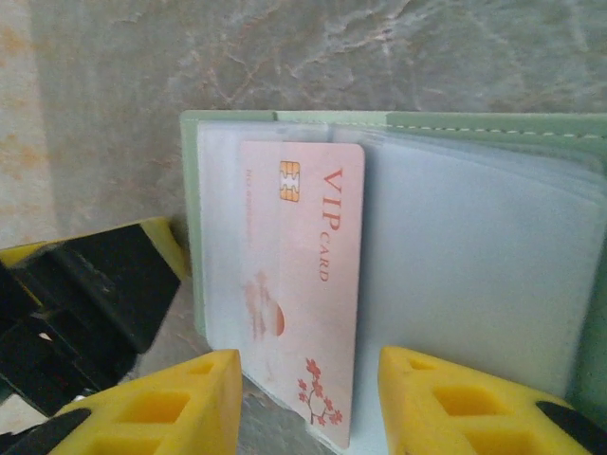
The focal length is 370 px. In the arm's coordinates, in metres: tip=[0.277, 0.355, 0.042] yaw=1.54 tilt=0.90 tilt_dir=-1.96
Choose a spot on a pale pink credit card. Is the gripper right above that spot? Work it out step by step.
Pale pink credit card: pixel (300, 246)
Going straight down, the gripper lands at: (351, 344)
Error right in the picture ≈ -0.020 m
Error up in the picture ≈ 0.025 m
Picture right, in the arm's axes = (cos(yaw), sin(yaw)) = (cos(1.54), sin(1.54)) = (0.031, 1.000)
Picture up, in the arm's axes = (-sin(yaw), cos(yaw)) = (-1.000, 0.031)
Move = error right × picture right + error up × picture up = -0.020 × (0.031, 1.000) + 0.025 × (-1.000, 0.031) = (-0.026, -0.019) m
Goal = tip + move = (0.277, 0.355) + (-0.026, -0.019) = (0.251, 0.336) m
Length of the move = √((-0.026)² + (-0.019)²) = 0.032 m
Lined up (within 0.02 m)? 0.032 ≥ 0.02, so no
